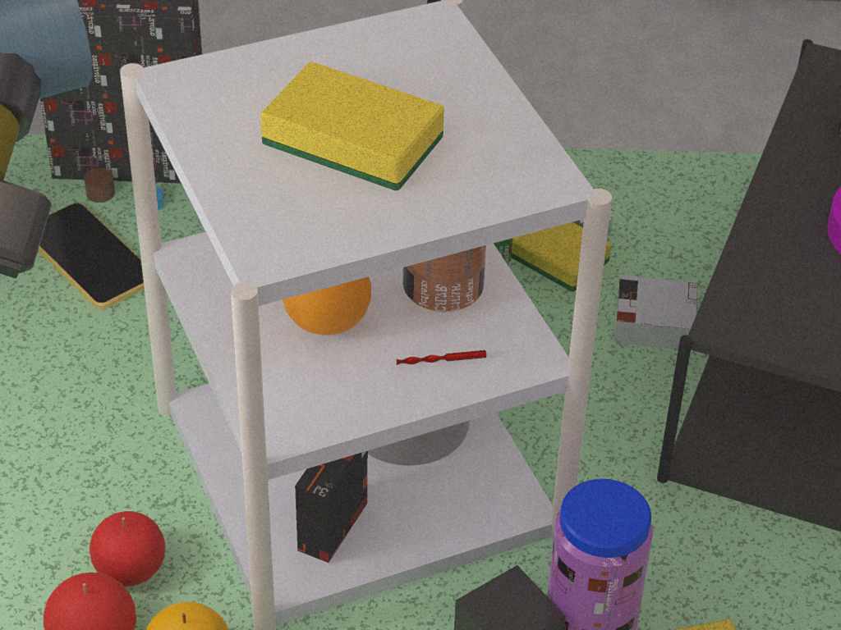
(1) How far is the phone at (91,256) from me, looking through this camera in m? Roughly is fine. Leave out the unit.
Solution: 1.8
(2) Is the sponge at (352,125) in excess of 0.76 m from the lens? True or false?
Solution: true
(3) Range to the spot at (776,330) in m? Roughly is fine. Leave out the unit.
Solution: 1.5
